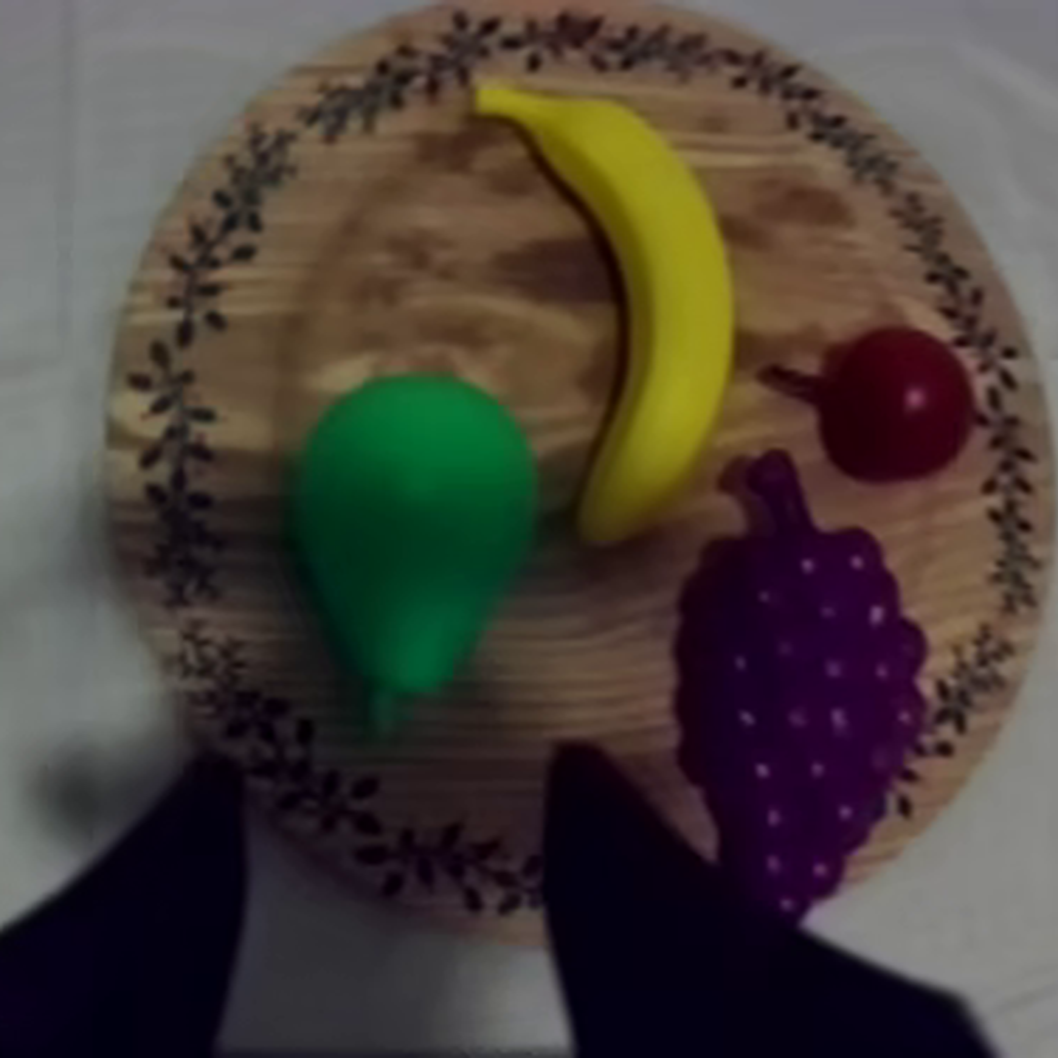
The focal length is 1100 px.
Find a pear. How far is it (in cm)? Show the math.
Location: (417, 476)
Endpoints: (365, 387), (473, 647)
Size in the image = √((473 - 365)² + (647 - 387)²) = 282 px
Real size ≈ 6.9 cm
Distance = focal length × real size / size in the image = 1100 × 6.9 / 282 = 26.9 cm
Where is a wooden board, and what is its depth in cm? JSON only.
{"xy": [372, 251], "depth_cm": 31.8}
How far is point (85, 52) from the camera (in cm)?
31.6
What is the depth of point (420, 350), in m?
0.316
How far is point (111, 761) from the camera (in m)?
0.288
